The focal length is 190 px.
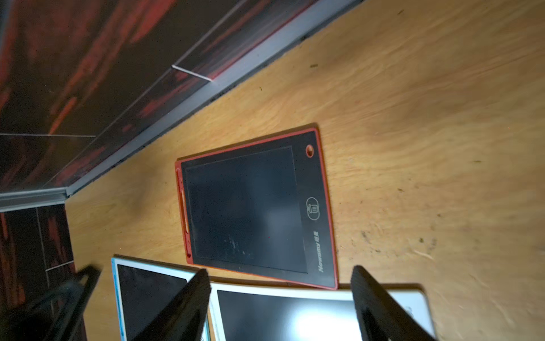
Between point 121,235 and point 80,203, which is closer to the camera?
point 121,235

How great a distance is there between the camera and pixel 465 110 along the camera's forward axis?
0.14 m

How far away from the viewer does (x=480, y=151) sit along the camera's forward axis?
5.20 inches

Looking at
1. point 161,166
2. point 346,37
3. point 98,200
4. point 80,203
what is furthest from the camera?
point 80,203

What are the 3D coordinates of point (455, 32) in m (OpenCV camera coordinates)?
(0.131, -0.091, 0.136)

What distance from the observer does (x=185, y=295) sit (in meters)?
0.08

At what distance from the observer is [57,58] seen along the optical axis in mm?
180

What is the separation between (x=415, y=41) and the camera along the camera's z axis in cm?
14.7

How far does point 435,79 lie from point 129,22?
0.838 feet

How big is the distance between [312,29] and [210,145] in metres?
0.17

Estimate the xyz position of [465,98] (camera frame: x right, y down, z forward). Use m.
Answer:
(0.137, -0.047, 0.135)

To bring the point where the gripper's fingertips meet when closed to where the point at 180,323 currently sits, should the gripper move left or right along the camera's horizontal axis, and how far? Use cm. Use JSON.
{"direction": "left", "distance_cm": 3.4}

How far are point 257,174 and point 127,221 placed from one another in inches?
12.79

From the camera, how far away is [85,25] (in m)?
0.16

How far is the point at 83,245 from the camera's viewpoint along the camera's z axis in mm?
495

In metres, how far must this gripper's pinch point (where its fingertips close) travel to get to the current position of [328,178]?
0.11

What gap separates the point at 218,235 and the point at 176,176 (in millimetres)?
111

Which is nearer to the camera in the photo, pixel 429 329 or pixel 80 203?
pixel 429 329

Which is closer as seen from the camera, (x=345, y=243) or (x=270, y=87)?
(x=345, y=243)

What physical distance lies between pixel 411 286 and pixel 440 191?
0.07 meters

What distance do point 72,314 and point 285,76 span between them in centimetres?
30.2

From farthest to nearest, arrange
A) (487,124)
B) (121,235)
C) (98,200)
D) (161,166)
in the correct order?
(98,200), (121,235), (161,166), (487,124)

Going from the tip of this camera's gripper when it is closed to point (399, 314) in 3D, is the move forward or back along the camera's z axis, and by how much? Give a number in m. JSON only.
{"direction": "back", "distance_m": 0.029}

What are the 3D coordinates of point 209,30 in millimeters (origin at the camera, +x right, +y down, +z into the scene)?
(-65, -135, 198)

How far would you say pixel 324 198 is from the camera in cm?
18.1

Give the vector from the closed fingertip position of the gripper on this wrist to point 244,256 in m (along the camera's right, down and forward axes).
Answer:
(-0.035, 0.047, 0.135)

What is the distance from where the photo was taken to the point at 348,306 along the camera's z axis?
0.17 m
